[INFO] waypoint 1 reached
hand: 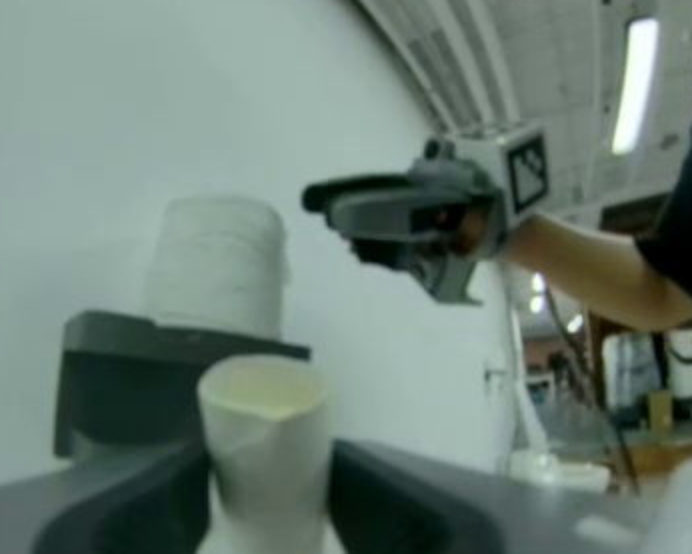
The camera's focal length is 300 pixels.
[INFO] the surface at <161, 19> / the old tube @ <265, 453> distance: 504 millimeters
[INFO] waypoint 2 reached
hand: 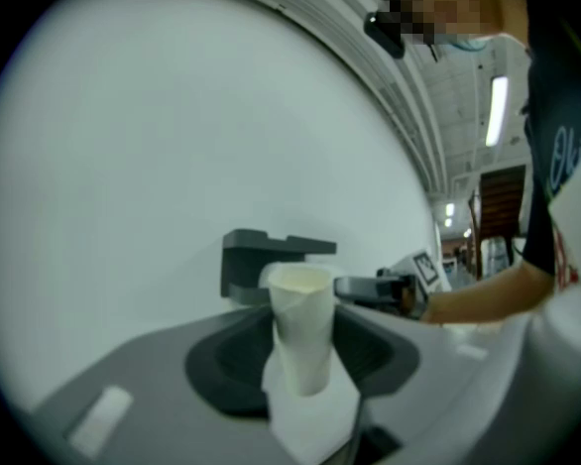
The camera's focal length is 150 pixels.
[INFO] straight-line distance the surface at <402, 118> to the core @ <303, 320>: 2120 millimeters
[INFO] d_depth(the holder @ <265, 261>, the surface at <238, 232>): 99 millimeters
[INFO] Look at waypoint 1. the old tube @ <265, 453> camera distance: 73 millimeters
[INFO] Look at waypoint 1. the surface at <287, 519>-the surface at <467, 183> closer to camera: the surface at <287, 519>
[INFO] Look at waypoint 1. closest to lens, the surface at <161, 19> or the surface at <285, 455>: the surface at <285, 455>
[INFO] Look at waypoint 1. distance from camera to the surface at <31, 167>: 147 millimeters
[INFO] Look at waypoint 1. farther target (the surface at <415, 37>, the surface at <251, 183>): the surface at <415, 37>
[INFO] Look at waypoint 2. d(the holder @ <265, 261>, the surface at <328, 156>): 392 millimeters
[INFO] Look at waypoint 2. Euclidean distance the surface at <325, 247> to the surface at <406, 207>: 1242 millimeters
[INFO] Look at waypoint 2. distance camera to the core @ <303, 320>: 80 millimeters
